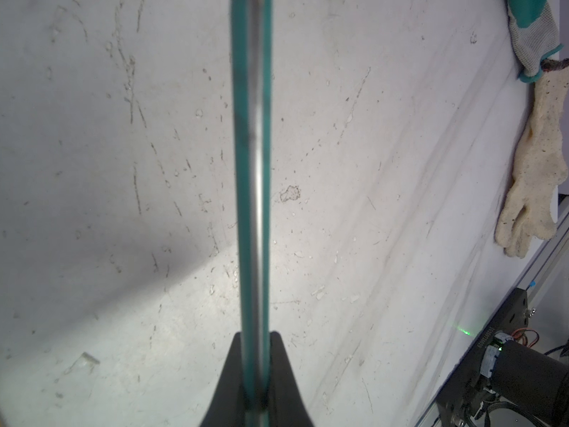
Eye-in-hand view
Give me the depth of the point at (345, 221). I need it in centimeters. 17.5 centimeters
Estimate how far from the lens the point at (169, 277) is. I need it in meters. 0.115 meters
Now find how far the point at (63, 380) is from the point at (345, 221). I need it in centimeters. 17.3 centimeters
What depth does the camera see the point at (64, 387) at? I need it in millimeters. 97 millimeters
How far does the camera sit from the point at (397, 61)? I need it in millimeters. 181 millimeters
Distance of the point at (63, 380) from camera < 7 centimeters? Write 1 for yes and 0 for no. 0
